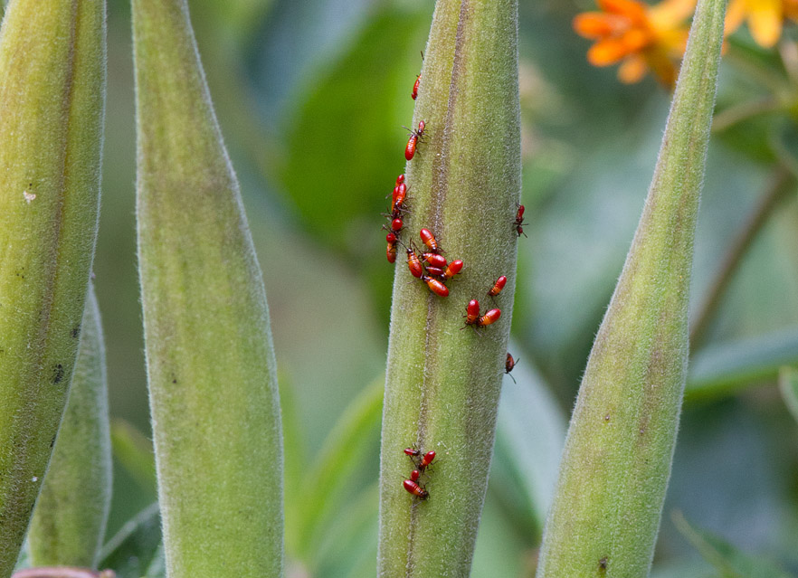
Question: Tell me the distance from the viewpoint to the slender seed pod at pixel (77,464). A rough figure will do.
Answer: approximately 17 cm

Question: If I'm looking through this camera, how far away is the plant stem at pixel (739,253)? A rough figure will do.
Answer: approximately 26 cm

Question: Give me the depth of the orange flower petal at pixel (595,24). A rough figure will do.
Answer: approximately 21 cm

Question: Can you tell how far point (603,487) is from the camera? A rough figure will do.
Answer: approximately 15 cm

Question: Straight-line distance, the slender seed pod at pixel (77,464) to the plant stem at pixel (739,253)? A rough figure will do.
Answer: approximately 14 cm

